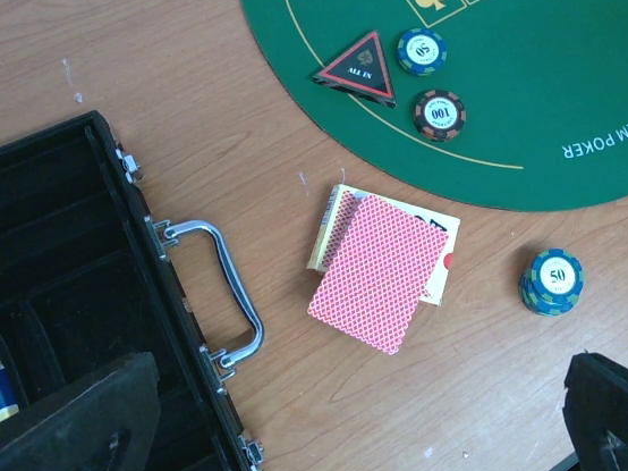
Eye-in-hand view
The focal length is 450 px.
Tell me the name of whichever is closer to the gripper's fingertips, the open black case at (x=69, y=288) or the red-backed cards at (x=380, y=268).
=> red-backed cards
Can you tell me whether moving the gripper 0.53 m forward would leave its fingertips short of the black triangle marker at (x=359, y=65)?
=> No.
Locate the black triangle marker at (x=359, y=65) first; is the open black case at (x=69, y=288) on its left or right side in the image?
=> left
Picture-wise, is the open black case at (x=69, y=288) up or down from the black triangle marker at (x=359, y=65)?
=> down
